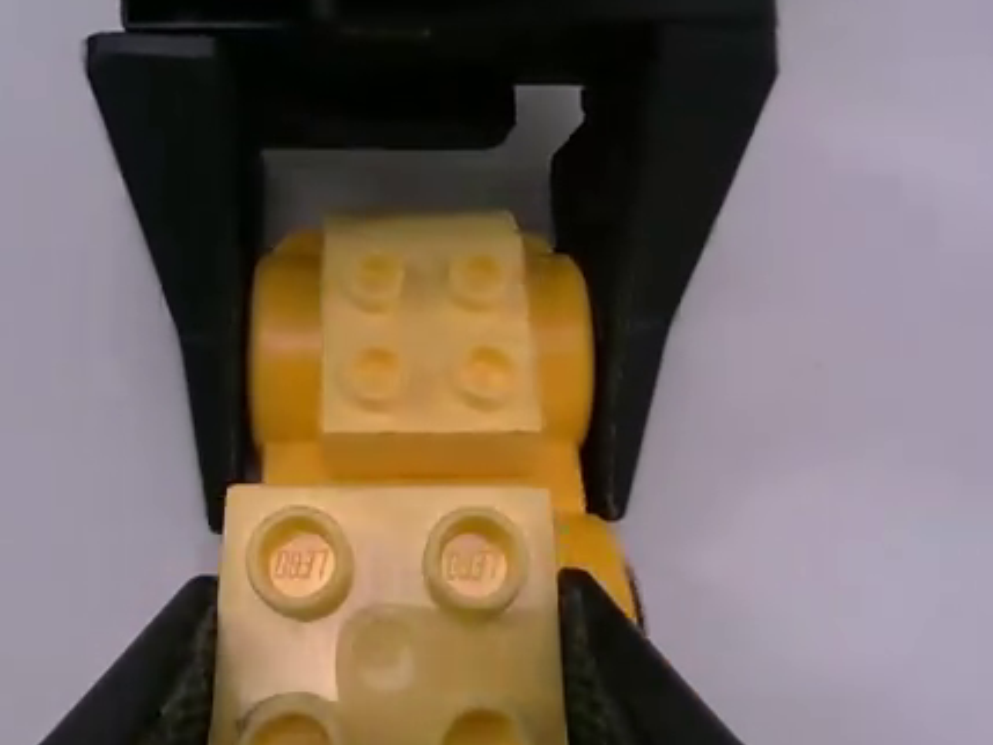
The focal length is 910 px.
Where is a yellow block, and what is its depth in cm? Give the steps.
Position in the image: (387, 667)
Edges: (218, 662), (558, 662)
Size in the image = 558 - 218 = 340 px
Real size ~ 3.2 cm
Depth = focal length * real size / size in the image = 910 * 3.2 / 340 = 8.6 cm
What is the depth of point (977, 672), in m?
0.154
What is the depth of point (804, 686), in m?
0.151
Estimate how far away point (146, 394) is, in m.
0.173
